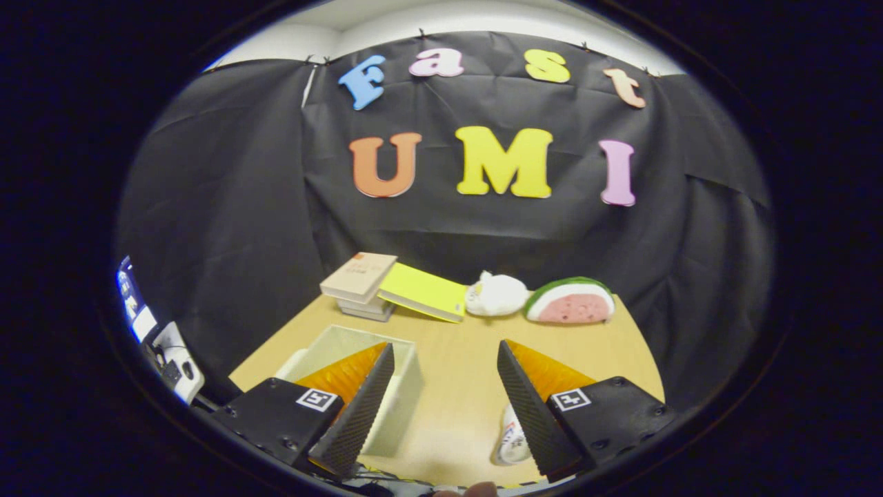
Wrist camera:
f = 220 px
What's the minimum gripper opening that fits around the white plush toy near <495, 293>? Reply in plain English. Best guess: 17.6cm.
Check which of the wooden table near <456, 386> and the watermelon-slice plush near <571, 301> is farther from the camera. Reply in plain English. My answer is the watermelon-slice plush.
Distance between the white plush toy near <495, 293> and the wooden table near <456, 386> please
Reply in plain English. Roughly 30.9cm in a straight line.
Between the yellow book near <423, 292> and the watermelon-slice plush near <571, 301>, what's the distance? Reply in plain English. Just about 43.1cm.
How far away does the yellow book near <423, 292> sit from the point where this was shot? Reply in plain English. Around 62.9cm.
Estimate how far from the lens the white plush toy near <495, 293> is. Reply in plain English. It's roughly 60.5cm from the lens.
